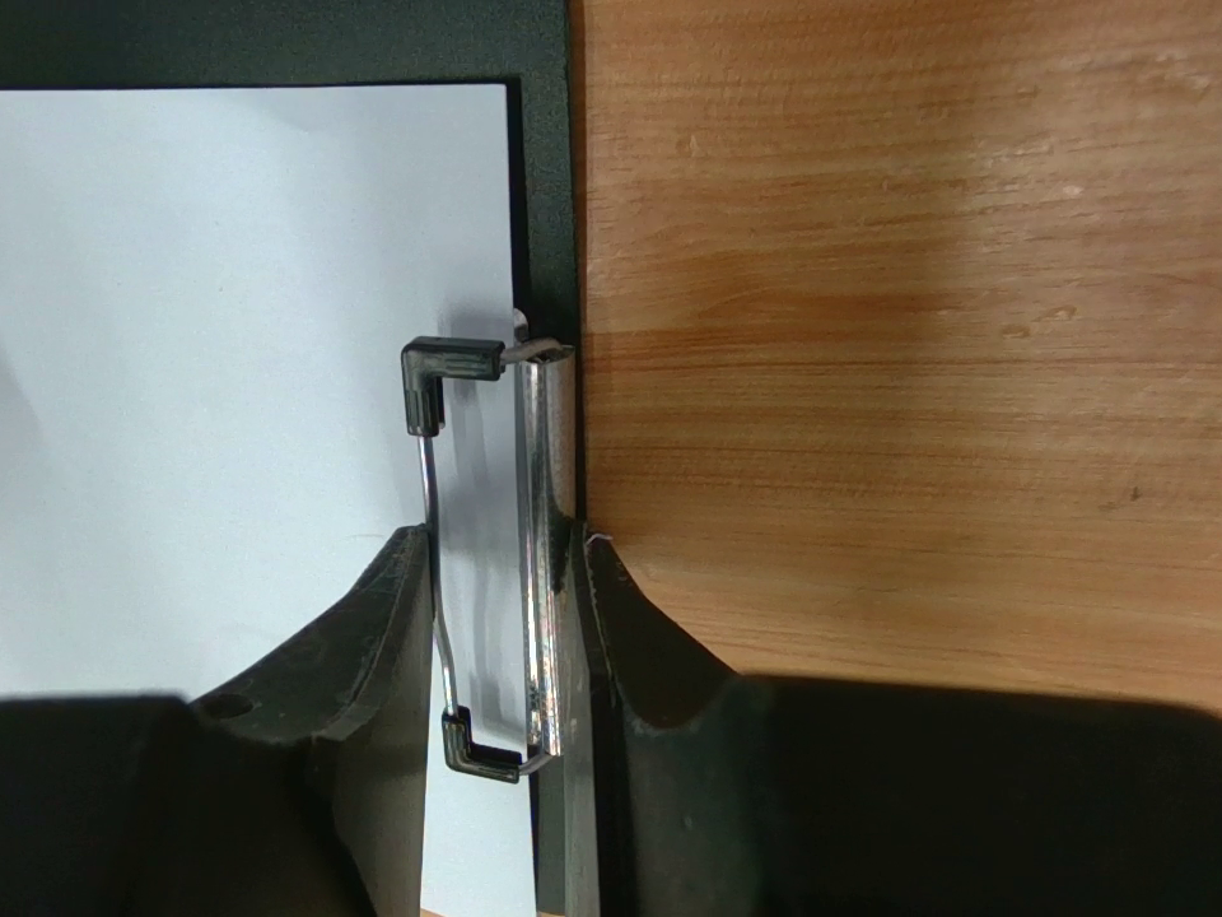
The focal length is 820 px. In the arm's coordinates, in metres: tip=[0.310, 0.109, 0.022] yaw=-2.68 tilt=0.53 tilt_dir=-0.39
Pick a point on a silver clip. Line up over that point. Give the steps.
Silver clip: at (541, 478)
Spot straight below the gripper: (497, 538)
Error right in the image ≈ 0.011 m
Error up in the image ≈ 0.017 m
Image right, in the arm's axes = (cos(yaw), sin(yaw)) = (cos(-2.68), sin(-2.68)) = (-0.895, -0.445)
Image up, in the arm's axes = (-sin(yaw), cos(yaw)) = (0.445, -0.895)
Move = error right * image right + error up * image up = 0.011 * (-0.895, -0.445) + 0.017 * (0.445, -0.895) = (-0.002, -0.020) m
Target = tip + move = (0.310, 0.109) + (-0.002, -0.020) = (0.308, 0.089) m
Distance to move = sqrt((-0.002)^2 + (-0.020)^2) = 0.02010 m
Lined up before moving (within 0.02 m)? 0.02010 >= 0.02, so no
